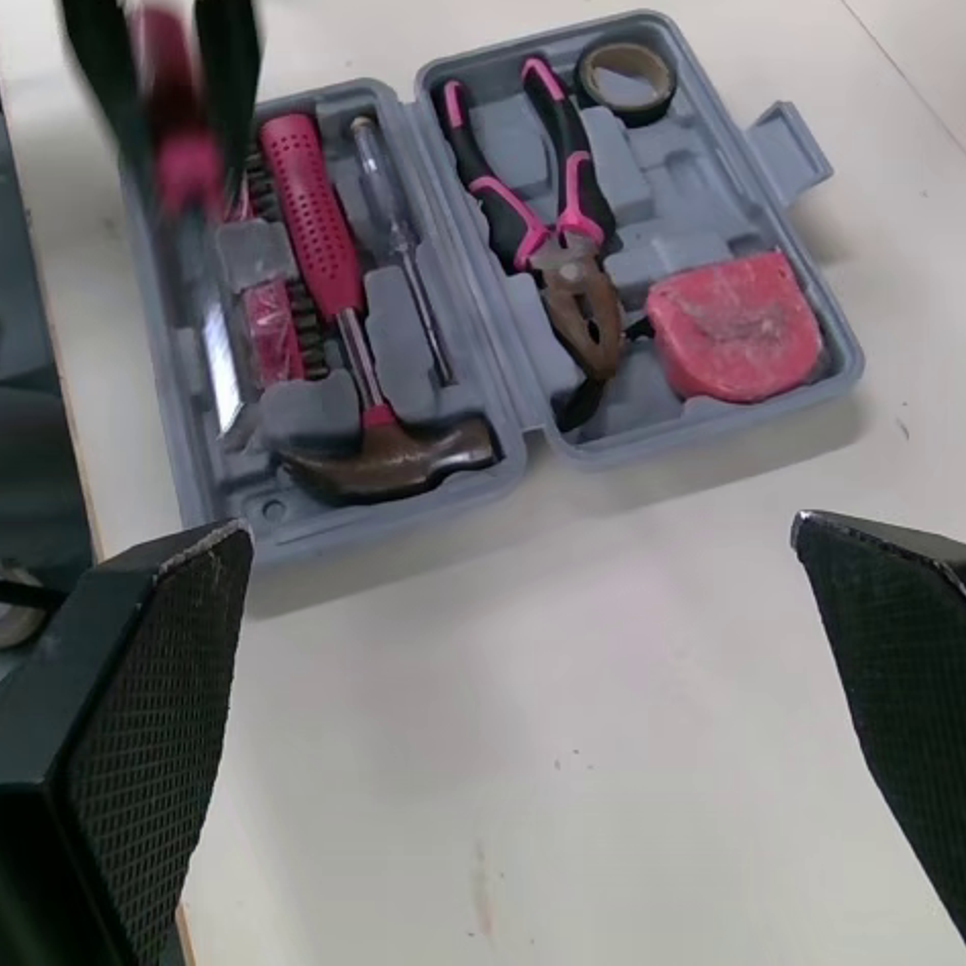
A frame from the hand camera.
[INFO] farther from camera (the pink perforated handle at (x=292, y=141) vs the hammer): the pink perforated handle
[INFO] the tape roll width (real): 45 millimeters
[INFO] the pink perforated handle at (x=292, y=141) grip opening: 22 millimeters
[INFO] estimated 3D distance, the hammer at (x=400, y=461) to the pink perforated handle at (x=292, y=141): 155 millimeters
